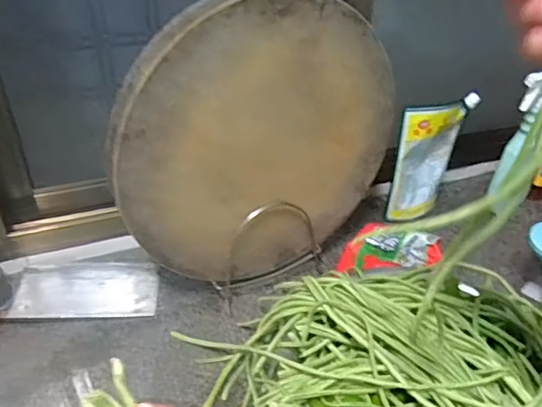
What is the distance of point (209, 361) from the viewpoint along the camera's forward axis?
2.095ft

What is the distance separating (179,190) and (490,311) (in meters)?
0.379

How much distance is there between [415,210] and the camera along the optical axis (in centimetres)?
87.3

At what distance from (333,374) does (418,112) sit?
451 mm

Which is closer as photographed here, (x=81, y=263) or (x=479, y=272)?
(x=479, y=272)

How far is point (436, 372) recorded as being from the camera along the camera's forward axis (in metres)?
0.485

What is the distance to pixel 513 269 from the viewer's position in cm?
82.9

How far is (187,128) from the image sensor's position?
1.823 feet

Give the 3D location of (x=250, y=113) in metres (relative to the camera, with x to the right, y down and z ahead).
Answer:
(-0.024, -0.103, 0.592)

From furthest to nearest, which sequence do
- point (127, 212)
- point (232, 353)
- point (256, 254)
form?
point (256, 254)
point (232, 353)
point (127, 212)

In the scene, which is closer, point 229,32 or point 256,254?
point 229,32

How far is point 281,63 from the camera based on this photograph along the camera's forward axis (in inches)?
22.88

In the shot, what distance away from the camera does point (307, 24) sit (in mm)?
567

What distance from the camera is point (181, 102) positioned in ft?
1.757

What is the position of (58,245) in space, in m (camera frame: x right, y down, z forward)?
(-0.332, 0.065, 0.795)

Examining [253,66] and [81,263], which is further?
[81,263]

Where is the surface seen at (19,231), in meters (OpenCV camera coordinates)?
(-0.373, 0.041, 0.757)

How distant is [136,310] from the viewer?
0.710m

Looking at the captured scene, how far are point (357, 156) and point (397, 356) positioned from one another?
298 mm

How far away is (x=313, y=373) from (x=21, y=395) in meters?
0.360

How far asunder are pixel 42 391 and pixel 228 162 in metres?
0.357

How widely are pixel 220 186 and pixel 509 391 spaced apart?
382 mm

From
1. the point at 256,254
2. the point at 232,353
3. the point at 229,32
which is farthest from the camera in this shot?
the point at 256,254
